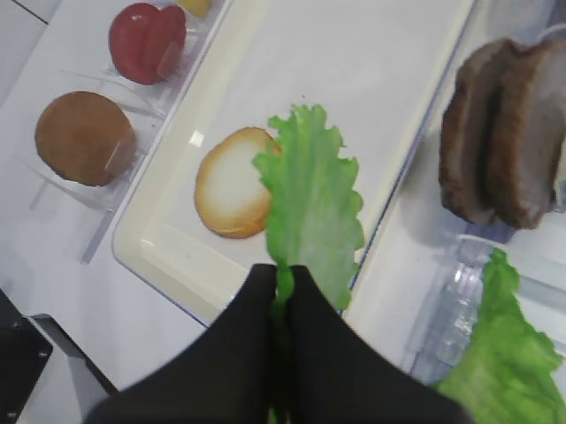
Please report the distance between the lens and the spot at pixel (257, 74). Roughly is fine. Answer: The depth is 41 cm.
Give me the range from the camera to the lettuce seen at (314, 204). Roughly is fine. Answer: Around 14 cm.
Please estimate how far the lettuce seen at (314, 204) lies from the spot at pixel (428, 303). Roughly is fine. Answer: Approximately 16 cm.
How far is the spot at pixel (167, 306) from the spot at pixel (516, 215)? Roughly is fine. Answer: 29 cm or so.
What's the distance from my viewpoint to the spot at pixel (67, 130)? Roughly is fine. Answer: The depth is 43 cm.
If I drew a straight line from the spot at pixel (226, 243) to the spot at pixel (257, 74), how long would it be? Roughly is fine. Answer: ~17 cm
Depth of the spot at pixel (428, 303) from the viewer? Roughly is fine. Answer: 26 cm.
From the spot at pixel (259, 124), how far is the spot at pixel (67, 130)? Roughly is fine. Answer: They're about 19 cm apart.
